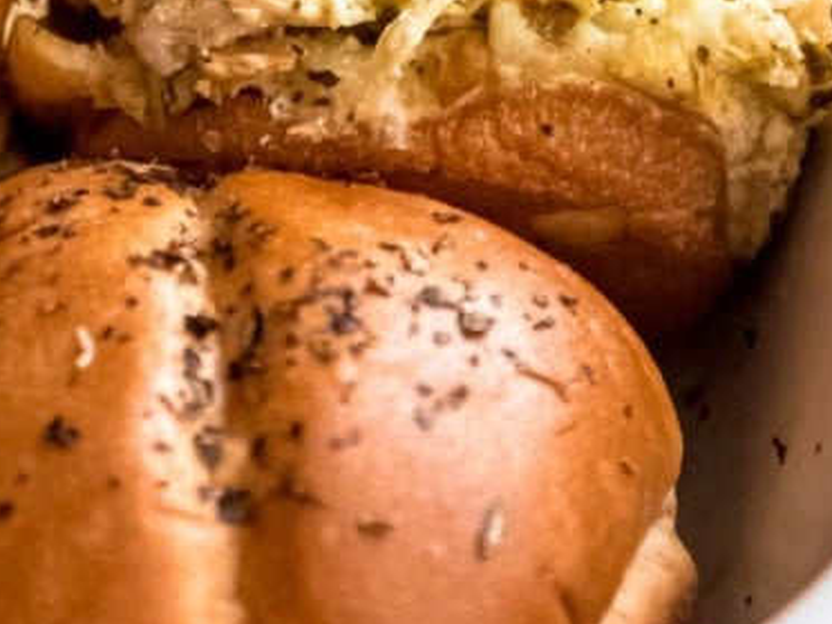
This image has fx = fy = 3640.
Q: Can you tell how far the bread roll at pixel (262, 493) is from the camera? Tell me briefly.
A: Approximately 27.2cm.
